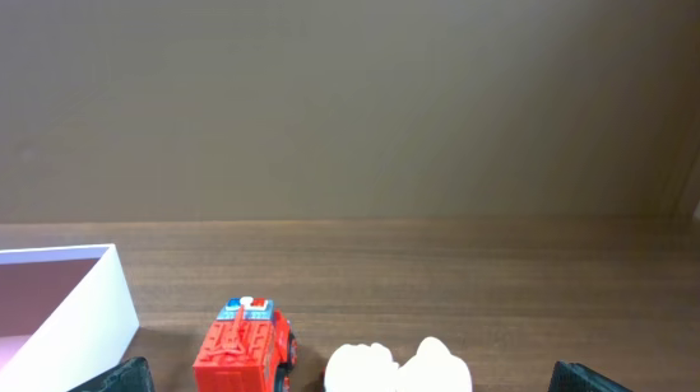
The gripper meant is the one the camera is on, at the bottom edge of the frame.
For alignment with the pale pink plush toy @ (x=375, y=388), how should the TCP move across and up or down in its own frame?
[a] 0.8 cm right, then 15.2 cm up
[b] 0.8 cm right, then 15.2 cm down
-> b
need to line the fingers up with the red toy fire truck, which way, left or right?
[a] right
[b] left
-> b
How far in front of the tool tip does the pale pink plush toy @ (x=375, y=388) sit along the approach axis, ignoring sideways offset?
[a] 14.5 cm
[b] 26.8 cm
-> a
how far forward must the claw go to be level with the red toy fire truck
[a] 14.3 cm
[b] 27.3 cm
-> a
